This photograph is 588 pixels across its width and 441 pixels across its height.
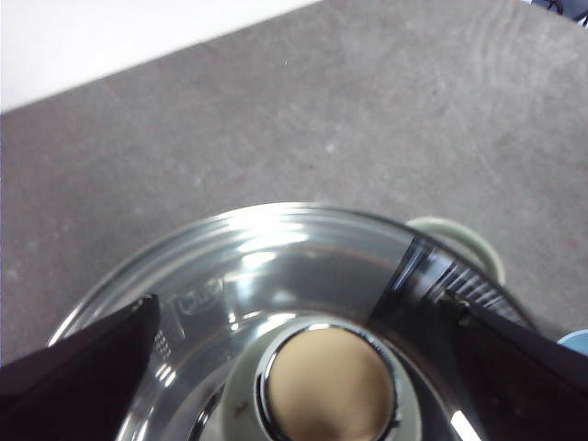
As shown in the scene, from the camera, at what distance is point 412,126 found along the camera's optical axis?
514 millimetres

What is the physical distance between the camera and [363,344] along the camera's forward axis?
14.2cm

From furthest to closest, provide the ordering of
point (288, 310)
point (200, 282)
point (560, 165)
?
point (560, 165)
point (288, 310)
point (200, 282)

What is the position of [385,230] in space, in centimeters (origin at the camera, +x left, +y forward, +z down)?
(-4.9, 24.1, 0.5)

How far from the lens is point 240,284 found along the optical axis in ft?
0.788

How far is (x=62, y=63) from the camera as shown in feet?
1.669

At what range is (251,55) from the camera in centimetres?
59.3

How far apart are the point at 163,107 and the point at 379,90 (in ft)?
0.911

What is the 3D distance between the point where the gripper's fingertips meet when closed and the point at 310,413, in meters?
0.032

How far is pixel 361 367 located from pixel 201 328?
0.127 meters

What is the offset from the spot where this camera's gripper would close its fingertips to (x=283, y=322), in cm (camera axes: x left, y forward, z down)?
(1.1, 12.5, 3.6)

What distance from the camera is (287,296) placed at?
0.252 m

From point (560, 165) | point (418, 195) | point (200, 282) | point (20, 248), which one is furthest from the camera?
point (560, 165)

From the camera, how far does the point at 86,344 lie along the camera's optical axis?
9.6 centimetres

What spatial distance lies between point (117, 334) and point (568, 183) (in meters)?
0.505

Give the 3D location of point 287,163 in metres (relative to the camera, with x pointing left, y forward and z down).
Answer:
(0.015, 0.463, -0.064)

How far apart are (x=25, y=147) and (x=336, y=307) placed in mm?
403

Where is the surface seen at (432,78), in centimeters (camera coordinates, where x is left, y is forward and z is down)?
(-18.2, 57.9, -19.7)

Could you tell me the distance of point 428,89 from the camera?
22.18 inches

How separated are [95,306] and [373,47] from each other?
555 millimetres

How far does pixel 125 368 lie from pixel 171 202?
325mm

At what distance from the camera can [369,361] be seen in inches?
5.44

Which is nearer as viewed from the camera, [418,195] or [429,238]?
[429,238]

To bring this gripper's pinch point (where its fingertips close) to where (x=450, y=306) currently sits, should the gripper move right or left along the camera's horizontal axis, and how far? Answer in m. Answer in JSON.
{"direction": "right", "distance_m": 0.045}

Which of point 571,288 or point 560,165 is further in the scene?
point 560,165

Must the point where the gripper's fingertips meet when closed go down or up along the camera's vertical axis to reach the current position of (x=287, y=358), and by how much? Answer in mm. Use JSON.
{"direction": "down", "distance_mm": 19}

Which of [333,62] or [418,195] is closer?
[418,195]
